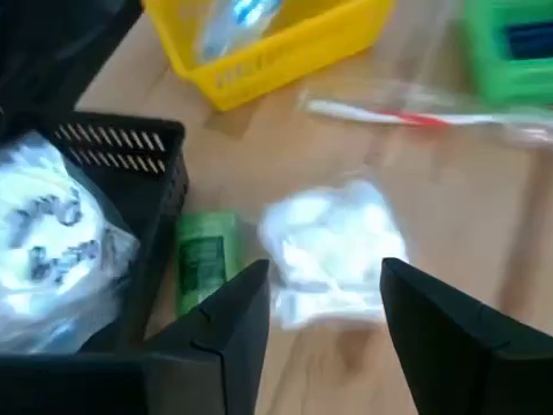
Prompt: Panning a tight window horizontally from the thin wrapped stick seen at [427, 115] toward the green bottle seen at [203, 259]: is that a pan to the left or right?
Response: Left.

Prompt: If someone at the camera is told to take the leftmost of the two, which do they pick, the green bottle seen at [203, 259] or the thin wrapped stick seen at [427, 115]?
Response: The green bottle.

